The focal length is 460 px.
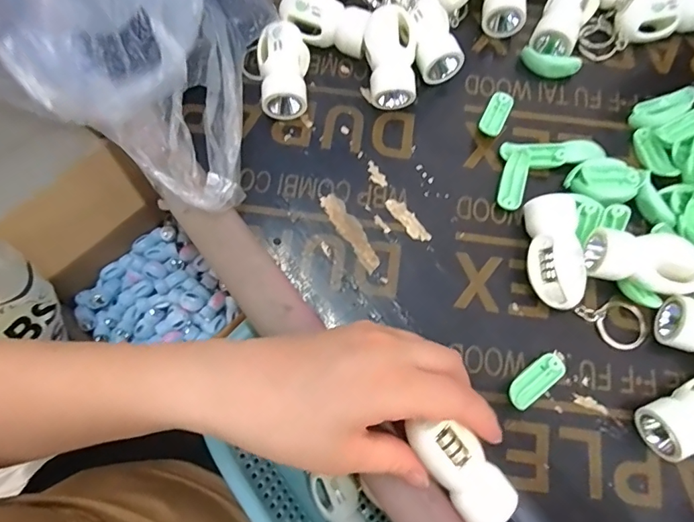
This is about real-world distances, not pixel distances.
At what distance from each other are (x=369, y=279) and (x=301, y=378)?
9.9cm

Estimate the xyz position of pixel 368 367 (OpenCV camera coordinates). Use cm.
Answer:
(0.9, 4.7, 20.6)

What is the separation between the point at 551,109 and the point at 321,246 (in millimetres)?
194

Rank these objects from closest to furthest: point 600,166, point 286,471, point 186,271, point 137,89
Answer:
1. point 137,89
2. point 600,166
3. point 286,471
4. point 186,271

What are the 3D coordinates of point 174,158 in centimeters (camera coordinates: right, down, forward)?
(-10.8, -6.4, 29.0)

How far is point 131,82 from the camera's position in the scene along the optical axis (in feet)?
0.568

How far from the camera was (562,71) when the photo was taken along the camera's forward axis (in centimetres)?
33.1

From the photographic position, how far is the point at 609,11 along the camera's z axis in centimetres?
34.1

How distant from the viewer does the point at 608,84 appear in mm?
338

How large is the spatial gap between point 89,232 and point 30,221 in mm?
98

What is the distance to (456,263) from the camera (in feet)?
0.975

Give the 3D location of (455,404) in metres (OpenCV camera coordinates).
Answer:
(0.051, 0.067, 0.216)

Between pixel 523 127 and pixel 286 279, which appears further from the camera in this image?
pixel 523 127

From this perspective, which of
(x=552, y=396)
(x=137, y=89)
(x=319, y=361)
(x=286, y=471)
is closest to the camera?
(x=137, y=89)

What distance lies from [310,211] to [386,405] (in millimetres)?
145

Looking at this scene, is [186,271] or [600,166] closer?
[600,166]

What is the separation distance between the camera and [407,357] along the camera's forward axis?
0.703 feet

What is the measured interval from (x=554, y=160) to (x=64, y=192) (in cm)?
88.9

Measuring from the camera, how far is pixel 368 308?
287mm

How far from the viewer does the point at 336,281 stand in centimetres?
29.2

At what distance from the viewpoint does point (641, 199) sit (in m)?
0.300

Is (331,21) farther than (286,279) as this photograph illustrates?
Yes

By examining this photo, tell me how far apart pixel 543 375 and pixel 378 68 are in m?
0.221
